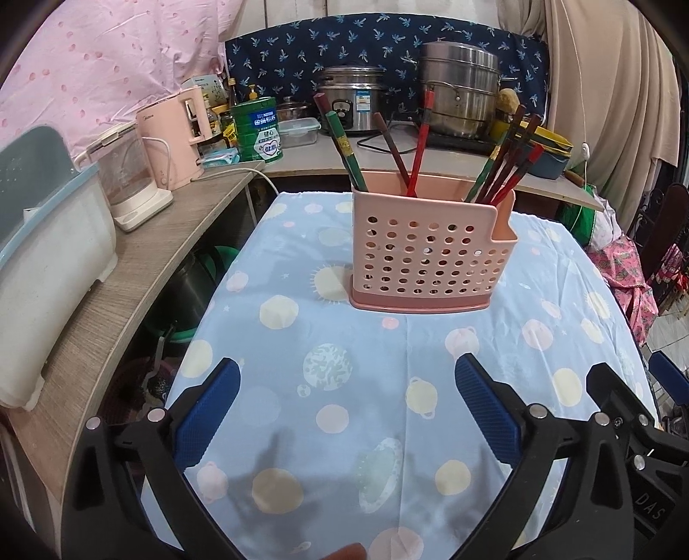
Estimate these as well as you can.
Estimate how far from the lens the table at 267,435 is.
around 8.2 inches
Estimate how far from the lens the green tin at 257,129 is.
around 23.0 inches
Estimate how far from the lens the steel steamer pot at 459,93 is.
around 22.9 inches
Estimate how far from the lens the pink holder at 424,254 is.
around 9.9 inches
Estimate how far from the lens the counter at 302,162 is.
around 25.6 inches
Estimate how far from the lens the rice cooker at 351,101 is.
around 28.2 inches
